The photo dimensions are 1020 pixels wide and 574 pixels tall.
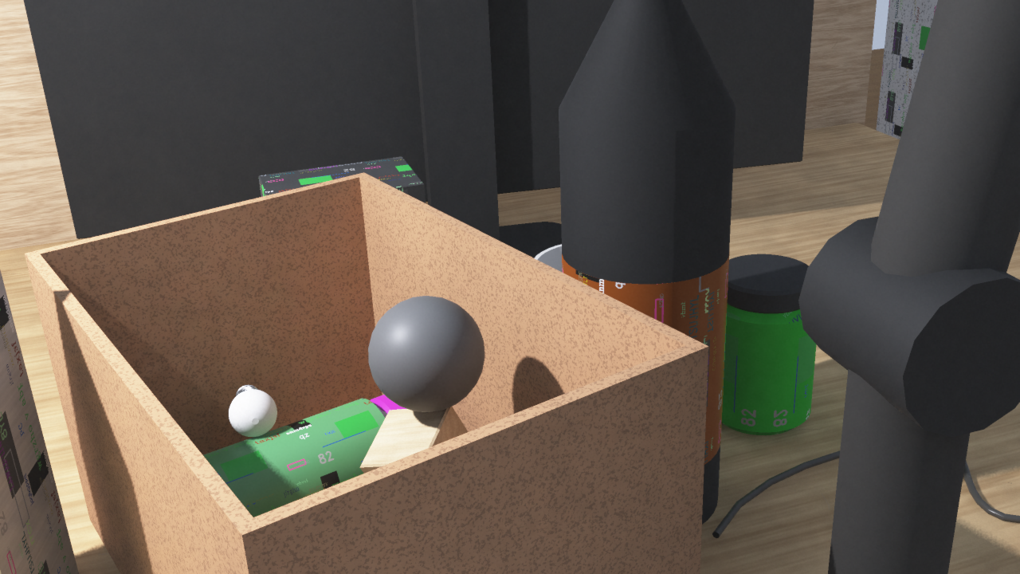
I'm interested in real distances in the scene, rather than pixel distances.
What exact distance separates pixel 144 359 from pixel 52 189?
1.640 feet

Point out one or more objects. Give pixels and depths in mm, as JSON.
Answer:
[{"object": "jar", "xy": [766, 347], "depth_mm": 651}]

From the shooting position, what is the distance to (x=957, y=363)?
0.363m

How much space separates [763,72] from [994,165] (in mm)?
583

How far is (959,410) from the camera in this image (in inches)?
14.64

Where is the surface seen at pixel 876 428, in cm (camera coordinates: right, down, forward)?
(13.5, 5.2, 39.4)

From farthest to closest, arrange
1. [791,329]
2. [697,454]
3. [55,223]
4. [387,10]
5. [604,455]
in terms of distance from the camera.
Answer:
[55,223] → [387,10] → [791,329] → [697,454] → [604,455]

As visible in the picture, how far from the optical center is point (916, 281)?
0.366 metres

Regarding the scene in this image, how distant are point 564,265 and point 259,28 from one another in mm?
383

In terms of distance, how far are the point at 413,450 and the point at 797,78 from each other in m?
0.571

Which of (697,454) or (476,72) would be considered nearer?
(697,454)

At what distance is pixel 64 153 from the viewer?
82.3cm

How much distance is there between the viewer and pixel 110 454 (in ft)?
1.654

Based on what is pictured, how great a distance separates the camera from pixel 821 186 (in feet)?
3.636

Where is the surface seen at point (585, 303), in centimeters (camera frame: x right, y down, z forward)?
(3.4, 0.7, 48.9)

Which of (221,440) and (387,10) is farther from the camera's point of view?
(387,10)

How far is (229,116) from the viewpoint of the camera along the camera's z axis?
837mm

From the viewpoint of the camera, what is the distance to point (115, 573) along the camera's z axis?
0.585m
